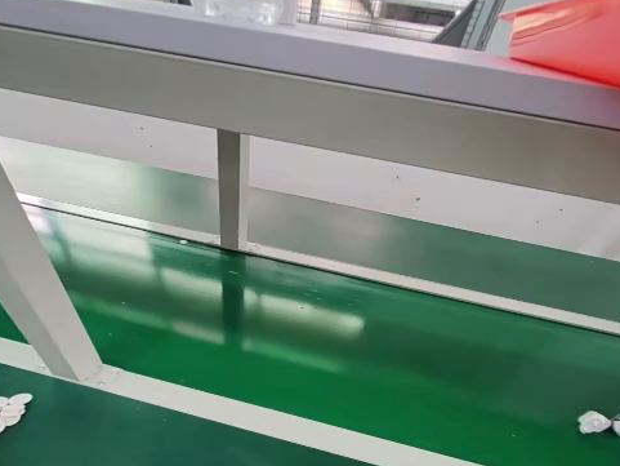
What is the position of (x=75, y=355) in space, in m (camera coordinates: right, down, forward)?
(-0.274, 0.187, 0.446)

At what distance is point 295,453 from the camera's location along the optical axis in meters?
0.377

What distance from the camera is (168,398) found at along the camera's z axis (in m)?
0.435

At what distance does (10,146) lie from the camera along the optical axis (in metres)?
1.282

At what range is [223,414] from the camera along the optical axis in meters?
0.415

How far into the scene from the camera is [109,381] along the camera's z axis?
1.518 feet

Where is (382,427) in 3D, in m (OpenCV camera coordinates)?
(0.092, 0.318, 0.446)

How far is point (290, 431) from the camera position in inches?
15.57

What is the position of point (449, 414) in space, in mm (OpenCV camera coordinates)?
(191, 321, 484)

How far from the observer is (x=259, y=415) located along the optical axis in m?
0.413

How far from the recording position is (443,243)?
114.3cm

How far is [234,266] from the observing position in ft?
2.769
